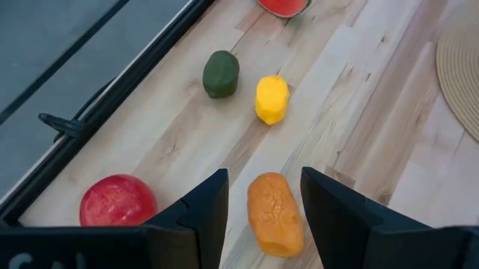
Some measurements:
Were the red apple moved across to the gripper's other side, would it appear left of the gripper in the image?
no
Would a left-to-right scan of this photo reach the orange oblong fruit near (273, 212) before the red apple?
no
